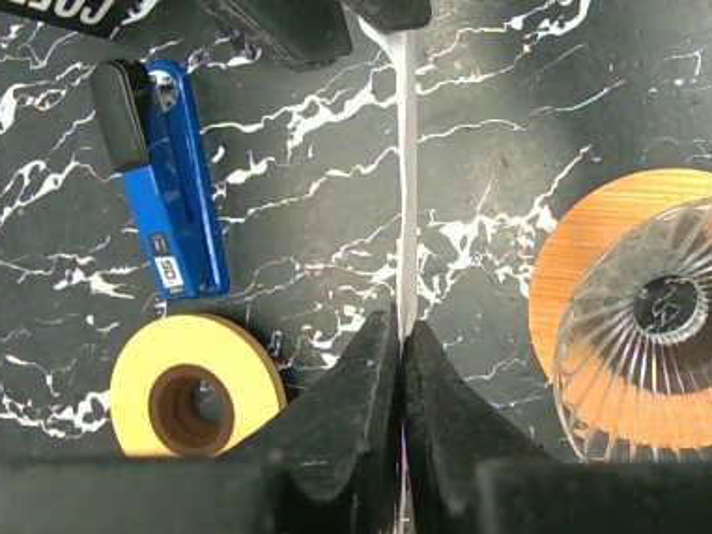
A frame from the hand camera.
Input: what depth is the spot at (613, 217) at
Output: Maybe 25.3 centimetres.
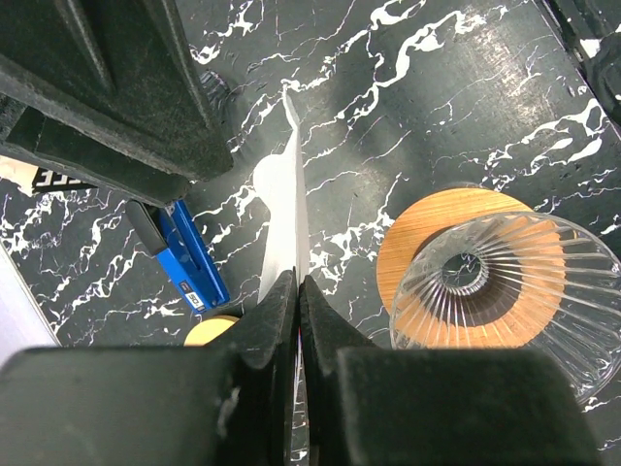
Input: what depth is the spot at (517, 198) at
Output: Maybe 32.8 centimetres.
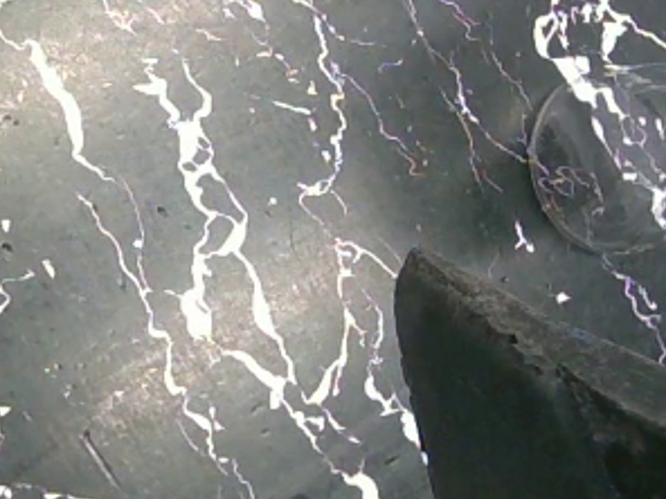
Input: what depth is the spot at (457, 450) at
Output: Maybe 12.4 centimetres.
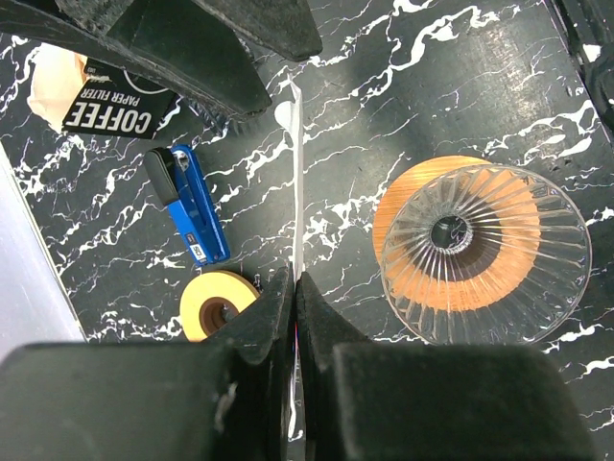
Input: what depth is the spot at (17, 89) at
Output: Maybe 55.9 centimetres.
